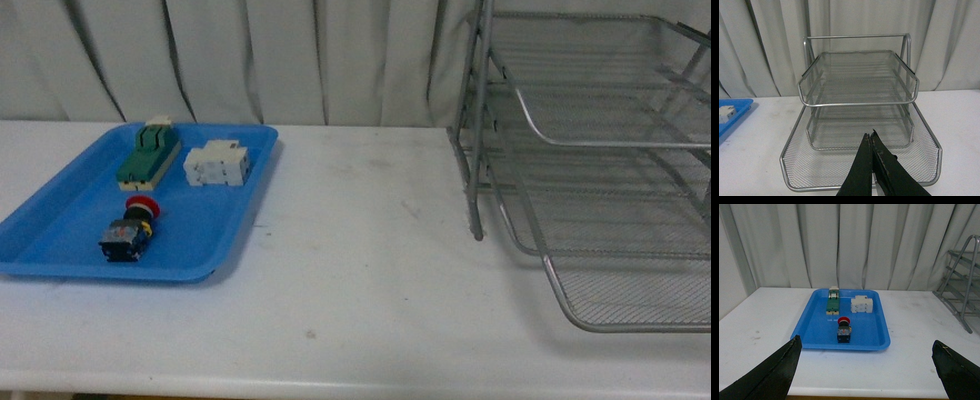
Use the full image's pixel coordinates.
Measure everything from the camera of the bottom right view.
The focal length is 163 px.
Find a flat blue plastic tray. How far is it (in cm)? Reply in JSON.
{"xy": [841, 347], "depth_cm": 41.2}
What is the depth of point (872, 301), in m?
0.597
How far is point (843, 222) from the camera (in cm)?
57.8
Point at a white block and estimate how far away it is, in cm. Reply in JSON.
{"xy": [861, 304], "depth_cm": 58.5}
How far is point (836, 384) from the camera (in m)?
0.354
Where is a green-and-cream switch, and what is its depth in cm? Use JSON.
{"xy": [833, 306], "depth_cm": 57.2}
